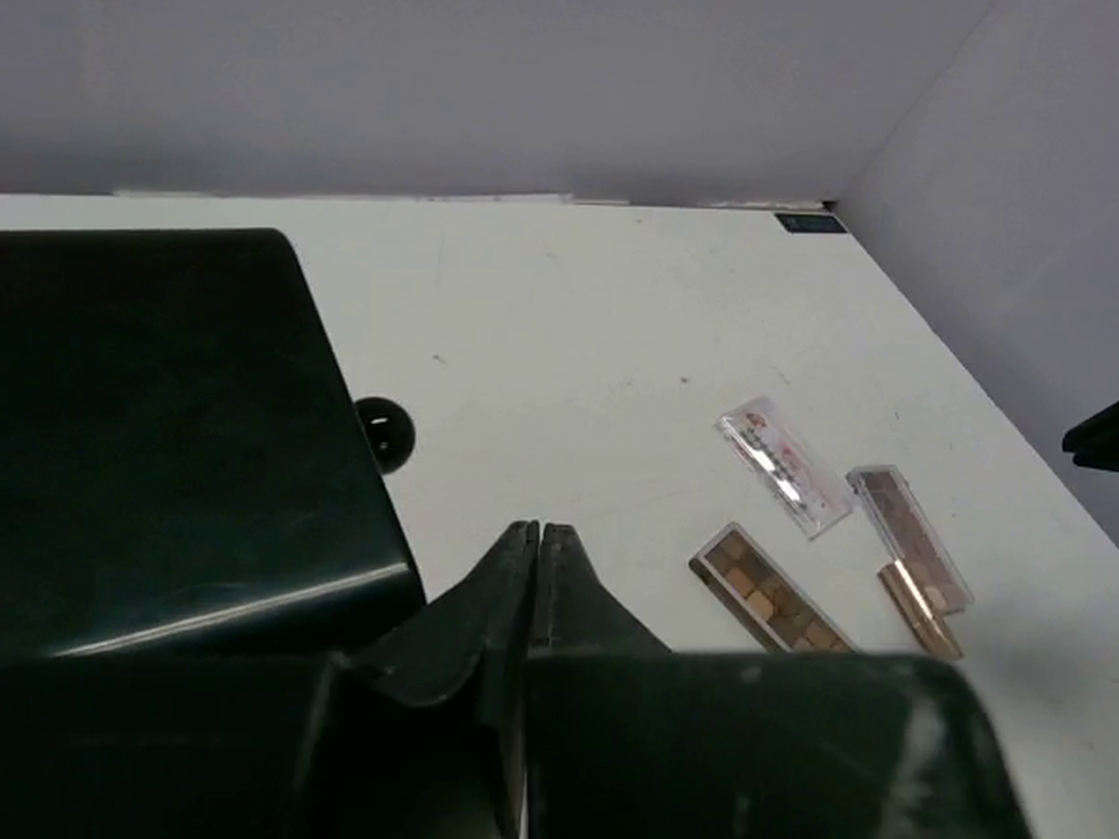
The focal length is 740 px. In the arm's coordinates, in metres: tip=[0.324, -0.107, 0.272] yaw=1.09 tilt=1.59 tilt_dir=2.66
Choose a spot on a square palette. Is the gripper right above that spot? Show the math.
Square palette: at (734, 567)
Spot straight below the gripper: (349, 834)
Gap right in the image ≈ 0.224 m
Gap up in the image ≈ 0.187 m
Image right, in the arm's axes = (cos(yaw), sin(yaw)) = (cos(1.09), sin(1.09)) = (0.462, 0.887)
Image up, in the arm's axes = (-sin(yaw), cos(yaw)) = (-0.887, 0.462)
Move = gap right * image right + gap up * image up = 0.224 * (0.462, 0.887) + 0.187 * (-0.887, 0.462) = (-0.062, 0.285) m
New position = tip + move = (0.324, -0.107) + (-0.062, 0.285) = (0.262, 0.178) m
Distance to move = sqrt((-0.062)^2 + 0.285^2) = 0.292 m
Lined up (within 0.02 m)? 0.292 >= 0.02, so no
